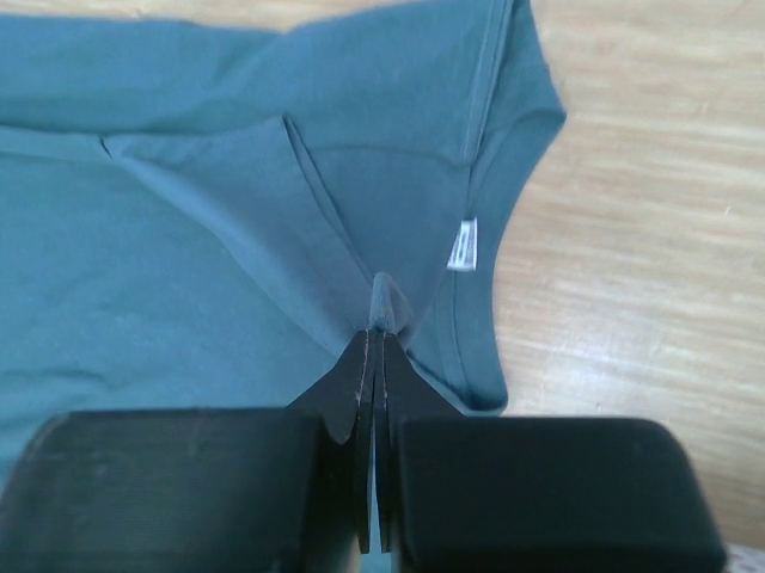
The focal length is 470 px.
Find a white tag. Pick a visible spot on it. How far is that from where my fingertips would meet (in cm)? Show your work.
Where the fingertips would meet: at (375, 342), depth ≈ 14.9 cm
White tag: at (463, 259), depth ≈ 25.8 cm
Ahead = object depth − fingertip depth = 25.8 − 14.9 = 10.9 cm
Right of the fingertips ≈ 4.6 cm
Down from the fingertips ≈ -3.2 cm
Total distance = √(ahead² + right² + down²) = √(10.9² + 4.6² + (-3.2)²) = 12.3 cm
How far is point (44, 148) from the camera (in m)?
0.317
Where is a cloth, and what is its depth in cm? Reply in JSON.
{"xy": [219, 191], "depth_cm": 28.7}
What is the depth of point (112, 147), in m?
0.299
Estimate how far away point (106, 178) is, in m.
0.308
